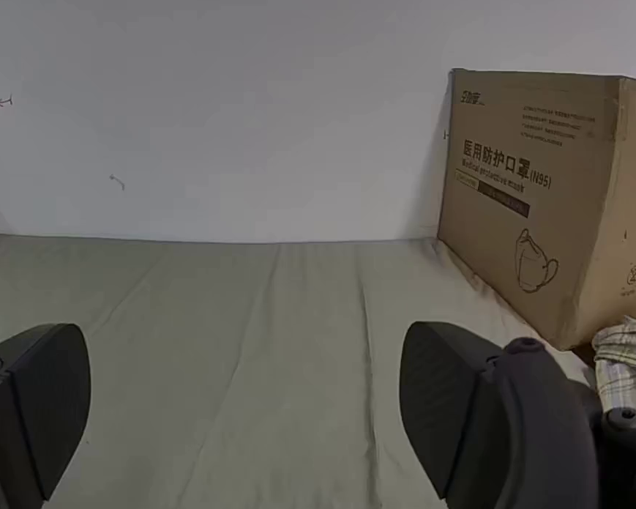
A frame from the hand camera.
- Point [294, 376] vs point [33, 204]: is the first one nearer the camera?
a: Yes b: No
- a: Yes
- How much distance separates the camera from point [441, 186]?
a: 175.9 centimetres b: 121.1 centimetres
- b: 121.1 centimetres
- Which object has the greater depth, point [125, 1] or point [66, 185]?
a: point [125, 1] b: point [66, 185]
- b: point [66, 185]
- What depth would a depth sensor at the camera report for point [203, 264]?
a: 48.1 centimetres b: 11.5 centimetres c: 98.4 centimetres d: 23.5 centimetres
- c: 98.4 centimetres
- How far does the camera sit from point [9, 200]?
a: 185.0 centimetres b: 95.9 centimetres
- b: 95.9 centimetres
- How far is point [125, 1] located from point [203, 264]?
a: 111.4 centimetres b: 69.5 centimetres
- b: 69.5 centimetres
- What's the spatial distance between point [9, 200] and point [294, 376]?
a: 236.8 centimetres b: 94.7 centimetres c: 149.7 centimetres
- b: 94.7 centimetres
